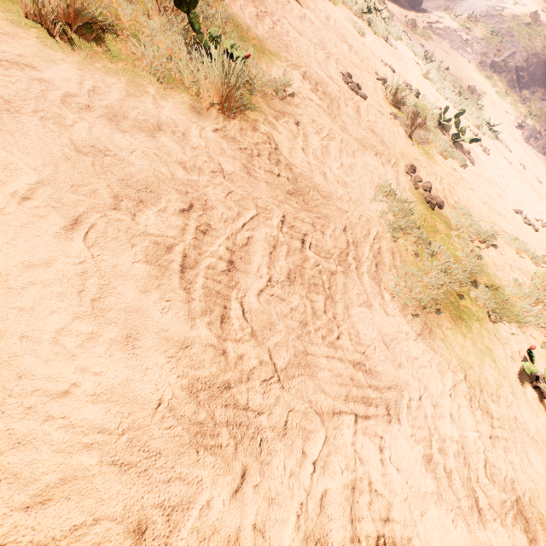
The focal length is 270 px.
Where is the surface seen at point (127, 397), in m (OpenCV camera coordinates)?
(-0.56, 0.48, 1.04)

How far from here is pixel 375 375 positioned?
180 centimetres

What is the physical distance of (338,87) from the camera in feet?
14.4

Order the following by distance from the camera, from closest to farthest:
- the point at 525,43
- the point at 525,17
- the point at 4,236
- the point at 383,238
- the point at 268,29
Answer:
the point at 4,236 < the point at 383,238 < the point at 268,29 < the point at 525,43 < the point at 525,17

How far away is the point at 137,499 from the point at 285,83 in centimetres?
381

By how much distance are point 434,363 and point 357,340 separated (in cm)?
82

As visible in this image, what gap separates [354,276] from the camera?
218 centimetres

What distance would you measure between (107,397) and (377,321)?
1.76 meters

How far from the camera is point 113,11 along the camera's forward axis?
2221 mm

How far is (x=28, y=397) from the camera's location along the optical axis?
3.02 ft

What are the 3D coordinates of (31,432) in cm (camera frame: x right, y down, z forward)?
(-77, 51, 88)

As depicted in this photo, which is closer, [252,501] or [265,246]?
[252,501]

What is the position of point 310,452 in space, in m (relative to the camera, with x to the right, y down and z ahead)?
(0.18, 0.87, 1.32)

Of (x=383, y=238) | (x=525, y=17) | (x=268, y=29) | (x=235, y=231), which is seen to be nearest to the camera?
(x=235, y=231)

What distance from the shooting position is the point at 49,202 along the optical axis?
1.25 meters

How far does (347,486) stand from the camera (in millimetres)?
1300

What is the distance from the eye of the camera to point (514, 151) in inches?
639

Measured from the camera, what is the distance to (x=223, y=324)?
1.42 m

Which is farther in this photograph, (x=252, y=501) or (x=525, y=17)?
(x=525, y=17)

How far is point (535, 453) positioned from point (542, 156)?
3289 cm

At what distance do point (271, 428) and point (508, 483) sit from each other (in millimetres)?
1965

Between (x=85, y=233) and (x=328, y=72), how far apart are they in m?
4.78

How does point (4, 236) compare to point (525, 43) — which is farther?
point (525, 43)
